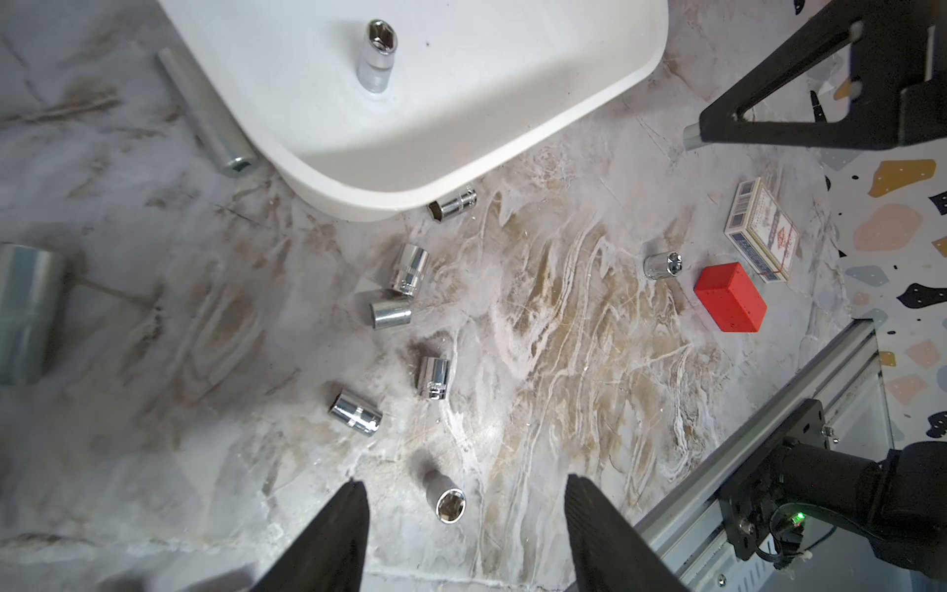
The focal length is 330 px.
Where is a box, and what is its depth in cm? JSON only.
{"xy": [761, 231], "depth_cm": 32.3}
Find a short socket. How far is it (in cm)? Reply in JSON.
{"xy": [412, 255], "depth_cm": 17.8}
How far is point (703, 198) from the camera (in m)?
0.316
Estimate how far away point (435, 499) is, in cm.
16.9
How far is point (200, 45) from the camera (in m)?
0.099
